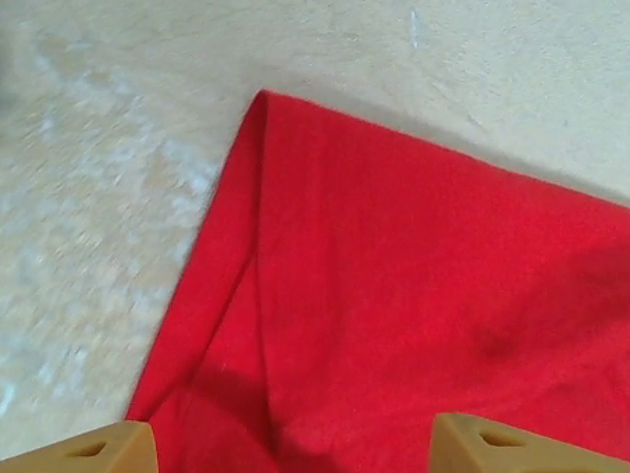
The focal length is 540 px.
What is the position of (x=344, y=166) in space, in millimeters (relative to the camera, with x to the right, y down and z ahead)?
(10, -25, 192)

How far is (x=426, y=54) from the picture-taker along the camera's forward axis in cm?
21.0

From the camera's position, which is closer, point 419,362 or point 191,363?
point 191,363

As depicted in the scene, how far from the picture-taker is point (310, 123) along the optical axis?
0.615 feet

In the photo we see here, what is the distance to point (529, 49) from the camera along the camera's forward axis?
0.741 feet

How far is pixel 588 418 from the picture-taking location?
0.744 ft

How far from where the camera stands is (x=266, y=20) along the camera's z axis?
0.189 metres

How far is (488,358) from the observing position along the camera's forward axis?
20.2cm

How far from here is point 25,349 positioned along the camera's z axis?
16.1cm

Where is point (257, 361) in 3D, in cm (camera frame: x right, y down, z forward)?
(-2.0, 4.2, 18.3)

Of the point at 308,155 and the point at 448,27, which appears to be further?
the point at 448,27

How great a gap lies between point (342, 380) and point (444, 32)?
5.39 inches

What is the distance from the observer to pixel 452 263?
0.198 meters

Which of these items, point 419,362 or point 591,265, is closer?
point 419,362

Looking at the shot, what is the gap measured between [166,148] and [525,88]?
0.479 feet

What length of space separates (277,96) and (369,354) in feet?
0.312

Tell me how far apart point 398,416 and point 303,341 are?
0.045 metres

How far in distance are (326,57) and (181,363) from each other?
4.65 inches

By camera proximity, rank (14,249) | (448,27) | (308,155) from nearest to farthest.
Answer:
(14,249) < (308,155) < (448,27)

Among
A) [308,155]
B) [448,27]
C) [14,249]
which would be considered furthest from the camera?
[448,27]

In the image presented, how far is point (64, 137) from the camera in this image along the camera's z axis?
0.166 meters

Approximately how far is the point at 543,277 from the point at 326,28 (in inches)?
4.93

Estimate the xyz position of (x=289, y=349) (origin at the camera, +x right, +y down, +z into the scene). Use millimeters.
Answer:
(-9, 38, 183)
